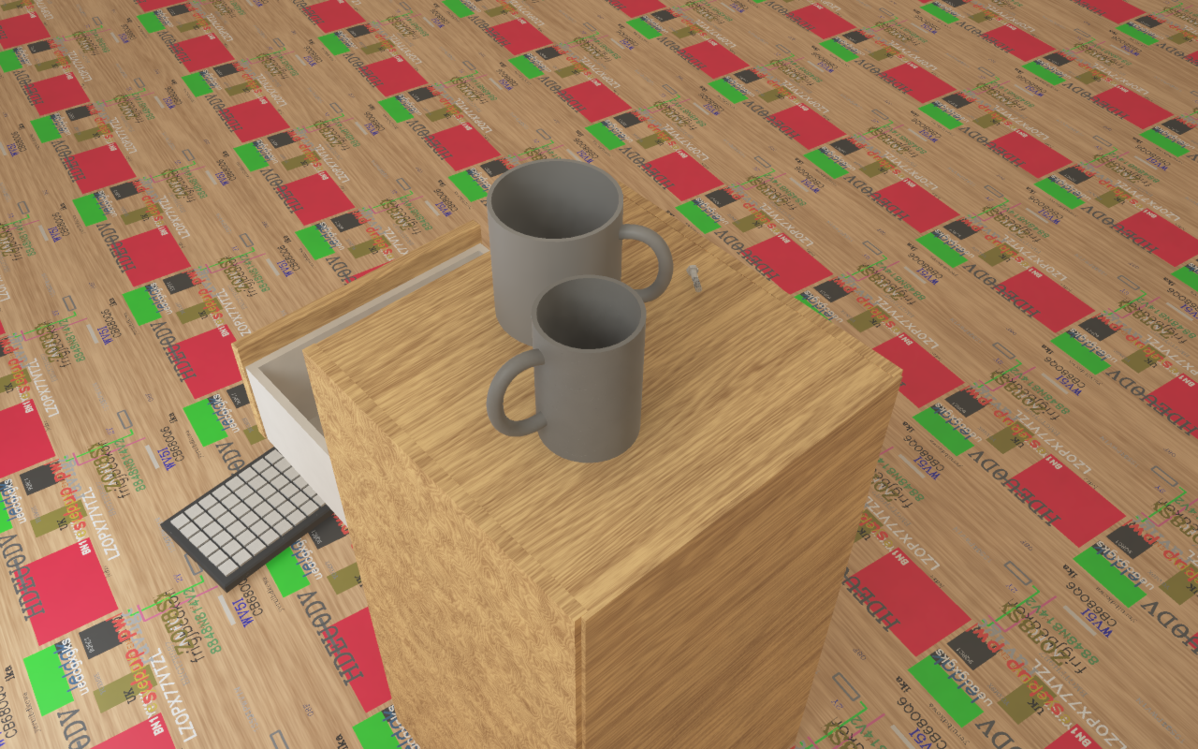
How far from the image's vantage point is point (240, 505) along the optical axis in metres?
1.318

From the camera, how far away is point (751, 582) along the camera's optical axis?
77.3cm

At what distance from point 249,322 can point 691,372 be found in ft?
3.221

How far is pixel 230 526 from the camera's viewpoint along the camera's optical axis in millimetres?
1296

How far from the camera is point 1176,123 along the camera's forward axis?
6.332ft

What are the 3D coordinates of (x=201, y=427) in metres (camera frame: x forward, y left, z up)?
(1.425, 0.509, -0.068)

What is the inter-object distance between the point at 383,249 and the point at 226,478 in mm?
470

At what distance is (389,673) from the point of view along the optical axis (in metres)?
1.066

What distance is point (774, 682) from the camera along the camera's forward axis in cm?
95.7

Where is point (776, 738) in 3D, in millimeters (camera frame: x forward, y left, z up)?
(1075, -171, -351)

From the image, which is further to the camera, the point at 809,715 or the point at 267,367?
the point at 809,715

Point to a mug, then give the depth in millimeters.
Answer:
[559,213], 791 millimeters

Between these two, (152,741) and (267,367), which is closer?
(267,367)

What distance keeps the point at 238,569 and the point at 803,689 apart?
642 millimetres

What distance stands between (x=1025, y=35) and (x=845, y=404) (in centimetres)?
168.8

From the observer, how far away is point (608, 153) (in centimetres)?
185.3

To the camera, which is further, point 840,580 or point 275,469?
point 275,469

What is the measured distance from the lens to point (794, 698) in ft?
3.402
